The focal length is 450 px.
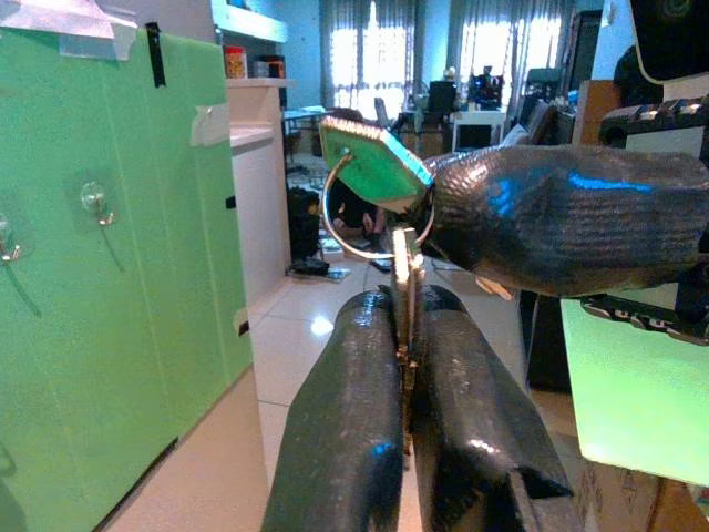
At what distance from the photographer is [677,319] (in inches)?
4.29

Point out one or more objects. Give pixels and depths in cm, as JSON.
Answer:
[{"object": "key", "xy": [403, 277], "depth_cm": 7.8}]

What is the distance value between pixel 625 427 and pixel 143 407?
53.8 centimetres

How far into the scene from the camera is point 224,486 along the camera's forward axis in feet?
2.12

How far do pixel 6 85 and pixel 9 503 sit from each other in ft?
0.93

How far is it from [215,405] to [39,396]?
289 mm

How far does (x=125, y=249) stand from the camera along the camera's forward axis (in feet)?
1.32

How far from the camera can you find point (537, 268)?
8.0 cm

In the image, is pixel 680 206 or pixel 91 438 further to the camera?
pixel 91 438

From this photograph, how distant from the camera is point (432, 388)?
0.220 ft

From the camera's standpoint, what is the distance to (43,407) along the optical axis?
333mm

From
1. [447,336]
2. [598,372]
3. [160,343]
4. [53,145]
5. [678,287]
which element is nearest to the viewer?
[447,336]

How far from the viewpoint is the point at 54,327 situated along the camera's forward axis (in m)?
0.34

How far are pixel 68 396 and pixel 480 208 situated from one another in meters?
0.39

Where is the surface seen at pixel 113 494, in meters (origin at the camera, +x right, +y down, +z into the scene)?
(-0.228, 0.212, 0.415)

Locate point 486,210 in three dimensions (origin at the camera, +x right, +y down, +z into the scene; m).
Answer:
(0.021, -0.009, 0.076)

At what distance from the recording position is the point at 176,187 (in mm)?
467

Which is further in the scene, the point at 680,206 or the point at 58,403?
the point at 58,403
